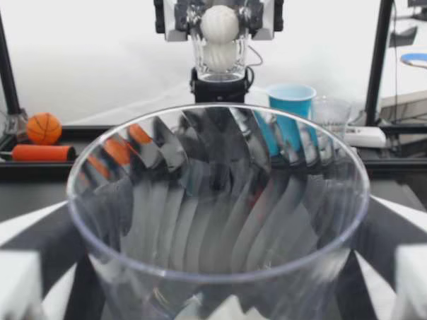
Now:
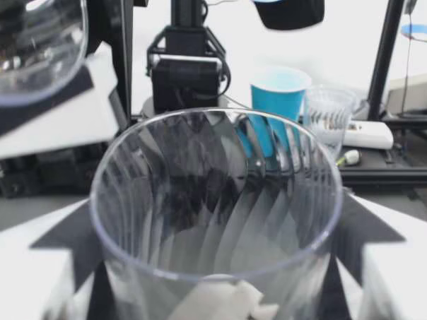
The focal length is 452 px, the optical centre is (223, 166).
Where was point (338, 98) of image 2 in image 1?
[338, 106]
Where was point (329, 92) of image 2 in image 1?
[331, 102]
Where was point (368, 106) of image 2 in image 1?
[366, 115]
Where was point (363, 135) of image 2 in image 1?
[360, 137]
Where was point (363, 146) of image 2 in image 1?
[361, 146]
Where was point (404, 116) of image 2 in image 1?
[397, 123]
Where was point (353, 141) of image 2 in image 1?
[353, 142]
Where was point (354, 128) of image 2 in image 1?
[354, 131]
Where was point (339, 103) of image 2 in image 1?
[339, 109]
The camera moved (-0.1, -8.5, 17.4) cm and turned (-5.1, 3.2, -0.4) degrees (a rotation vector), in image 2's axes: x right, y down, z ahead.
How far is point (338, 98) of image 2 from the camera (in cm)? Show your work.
In image 1: (338, 106)
Lens distortion: small
Corrected for the turn = (338, 106) rotated by (5.1, -3.2, 0.4) degrees = (314, 66)
Parallax in y = 66 − 98 = -32 px
Pixels from centre = 66 − 166 = -100 px
Depth = (focal length × move down − pixels from centre × move ahead) ÷ parallax = (452 × (-8.5) − (-100) × 17.4) ÷ (-32) = (-3842 − (-1740)) ÷ (-32) = -2102 ÷ (-32) = 65.7 cm
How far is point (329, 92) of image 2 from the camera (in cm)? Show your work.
In image 1: (331, 102)
Lens distortion: small
Corrected for the turn = (331, 102) rotated by (5.1, -3.2, 0.4) degrees = (307, 62)
Parallax in y = 62 − 92 = -30 px
Pixels from centre = 62 − 166 = -104 px
Depth = (focal length × move down − pixels from centre × move ahead) ÷ parallax = (452 × (-8.5) − (-104) × 17.4) ÷ (-30) = (-3842 − (-1809.6)) ÷ (-30) = -2032.4 ÷ (-30) = 67.7 cm
